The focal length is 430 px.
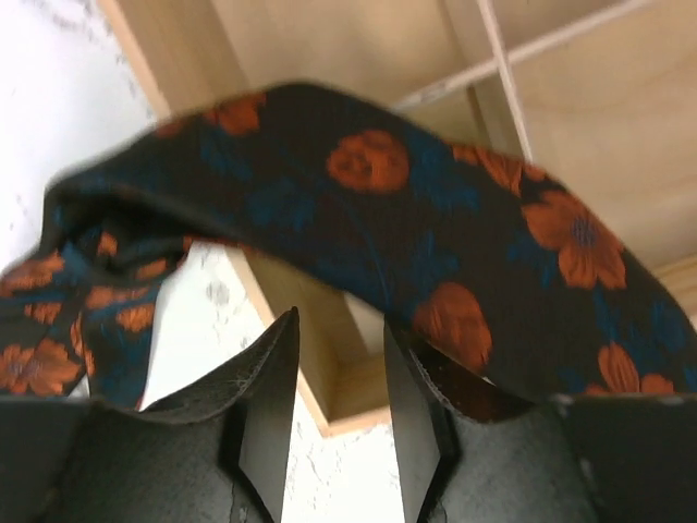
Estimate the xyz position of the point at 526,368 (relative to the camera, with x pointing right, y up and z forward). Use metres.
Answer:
(0.047, -0.027, 0.109)

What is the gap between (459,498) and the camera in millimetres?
62

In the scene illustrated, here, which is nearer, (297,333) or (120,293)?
(297,333)

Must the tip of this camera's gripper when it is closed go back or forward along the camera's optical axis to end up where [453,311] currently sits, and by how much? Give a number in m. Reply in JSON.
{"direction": "back", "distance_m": 0.035}

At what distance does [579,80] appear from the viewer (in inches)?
6.86

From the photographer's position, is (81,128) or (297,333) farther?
(81,128)

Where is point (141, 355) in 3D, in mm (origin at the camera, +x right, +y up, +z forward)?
(-113, -51, 233)

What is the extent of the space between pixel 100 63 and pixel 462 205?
0.585 feet

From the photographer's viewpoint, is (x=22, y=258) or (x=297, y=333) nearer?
(x=297, y=333)

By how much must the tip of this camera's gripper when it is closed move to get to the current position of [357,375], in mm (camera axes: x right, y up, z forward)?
(7, -34, 57)

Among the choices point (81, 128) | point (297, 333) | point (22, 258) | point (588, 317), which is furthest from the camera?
point (22, 258)

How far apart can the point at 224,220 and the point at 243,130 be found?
1.26 inches

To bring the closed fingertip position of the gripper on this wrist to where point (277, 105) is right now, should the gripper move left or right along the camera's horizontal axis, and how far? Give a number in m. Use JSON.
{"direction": "left", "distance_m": 0.020}

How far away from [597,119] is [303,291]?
0.150 m

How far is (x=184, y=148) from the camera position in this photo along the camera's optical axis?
12.7cm

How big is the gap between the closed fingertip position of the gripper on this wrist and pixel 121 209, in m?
0.087

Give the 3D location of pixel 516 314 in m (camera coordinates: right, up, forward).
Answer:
(0.046, -0.014, 0.115)

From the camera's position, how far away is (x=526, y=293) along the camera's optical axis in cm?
11.8

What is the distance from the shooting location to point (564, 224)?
129mm

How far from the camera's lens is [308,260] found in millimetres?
116

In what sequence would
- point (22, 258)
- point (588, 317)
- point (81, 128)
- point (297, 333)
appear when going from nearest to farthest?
point (588, 317), point (297, 333), point (81, 128), point (22, 258)

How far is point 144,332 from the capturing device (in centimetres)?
22.9

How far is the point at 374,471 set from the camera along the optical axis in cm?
24.5

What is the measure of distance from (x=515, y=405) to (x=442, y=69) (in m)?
0.148

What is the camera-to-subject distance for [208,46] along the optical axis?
18.4cm

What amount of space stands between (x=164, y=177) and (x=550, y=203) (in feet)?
0.384

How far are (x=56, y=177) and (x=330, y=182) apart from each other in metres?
0.168
